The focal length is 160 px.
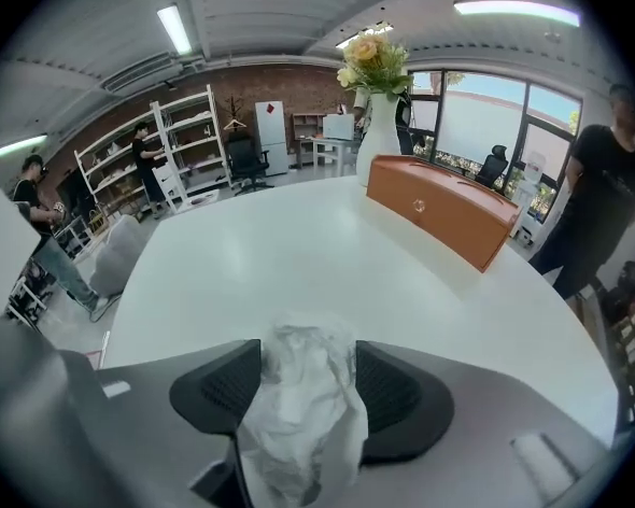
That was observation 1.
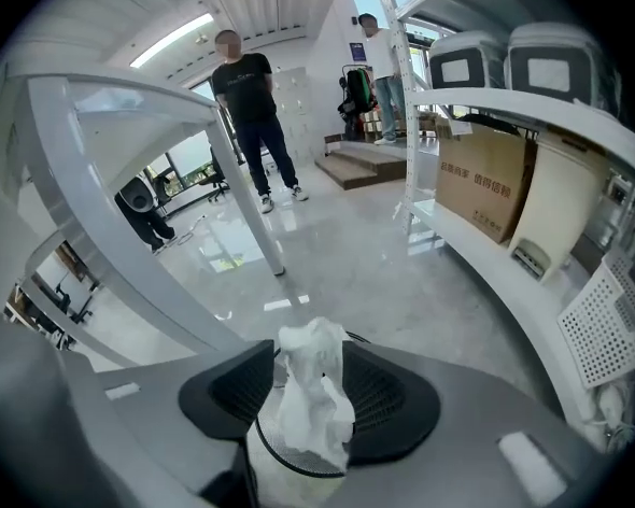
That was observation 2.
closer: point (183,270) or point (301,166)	point (183,270)
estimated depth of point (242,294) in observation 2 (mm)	748
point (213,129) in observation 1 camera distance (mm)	2307
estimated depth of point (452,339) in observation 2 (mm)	401
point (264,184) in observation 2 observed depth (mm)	1454
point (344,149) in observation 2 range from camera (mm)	2528
